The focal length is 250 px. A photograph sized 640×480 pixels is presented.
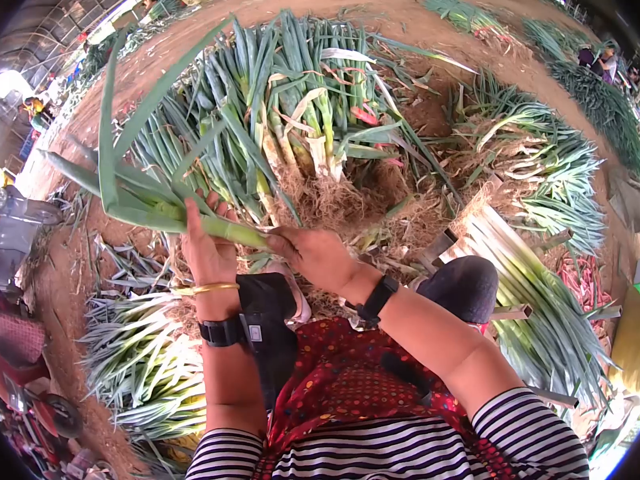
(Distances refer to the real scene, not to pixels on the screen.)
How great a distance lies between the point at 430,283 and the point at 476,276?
0.12 metres

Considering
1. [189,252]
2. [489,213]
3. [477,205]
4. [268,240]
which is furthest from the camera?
[489,213]

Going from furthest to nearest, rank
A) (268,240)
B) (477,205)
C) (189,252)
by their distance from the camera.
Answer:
(477,205) > (268,240) > (189,252)

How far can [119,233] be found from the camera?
3.406 feet

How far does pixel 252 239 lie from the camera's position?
32.4 cm

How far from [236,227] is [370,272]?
0.19m

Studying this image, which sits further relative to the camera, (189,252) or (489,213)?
(489,213)

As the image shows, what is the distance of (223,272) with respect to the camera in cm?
29.8

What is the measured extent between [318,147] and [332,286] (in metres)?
0.49

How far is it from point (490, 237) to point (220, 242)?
27.66 inches

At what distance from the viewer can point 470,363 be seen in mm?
229

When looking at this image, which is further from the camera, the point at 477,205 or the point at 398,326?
the point at 477,205

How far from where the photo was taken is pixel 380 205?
2.643ft

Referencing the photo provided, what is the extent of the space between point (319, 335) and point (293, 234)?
306 mm

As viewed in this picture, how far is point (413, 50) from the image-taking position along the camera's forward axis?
120.8 cm

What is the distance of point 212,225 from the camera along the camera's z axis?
0.31 m

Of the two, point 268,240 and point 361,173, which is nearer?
point 268,240

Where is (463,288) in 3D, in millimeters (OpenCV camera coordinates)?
(277, 96, 409)

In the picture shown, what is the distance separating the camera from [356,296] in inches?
11.62

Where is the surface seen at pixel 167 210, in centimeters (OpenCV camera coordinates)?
(-21.2, -4.0, 29.3)

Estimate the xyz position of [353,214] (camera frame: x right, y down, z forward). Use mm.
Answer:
(95, -72, 701)

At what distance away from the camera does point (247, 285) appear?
457 millimetres

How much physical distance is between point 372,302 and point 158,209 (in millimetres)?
314
